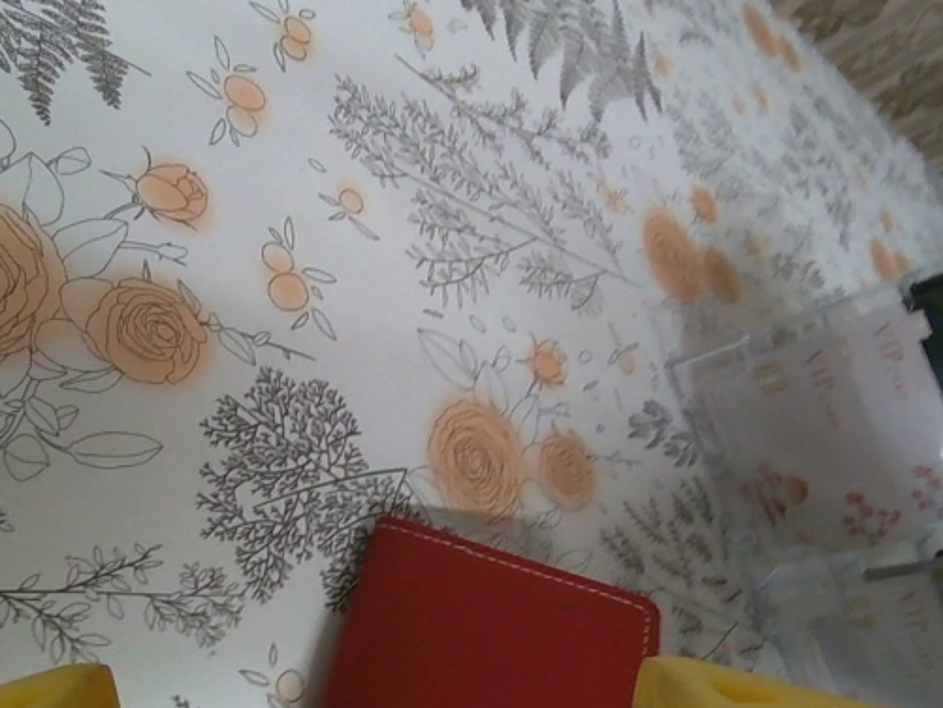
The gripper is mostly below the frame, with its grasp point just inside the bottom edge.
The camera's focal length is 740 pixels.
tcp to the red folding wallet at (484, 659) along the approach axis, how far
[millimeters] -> That'd be 60 mm.
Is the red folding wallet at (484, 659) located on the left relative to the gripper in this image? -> no
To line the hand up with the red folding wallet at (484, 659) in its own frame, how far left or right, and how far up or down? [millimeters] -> Go 26 mm to the right and 52 mm down.
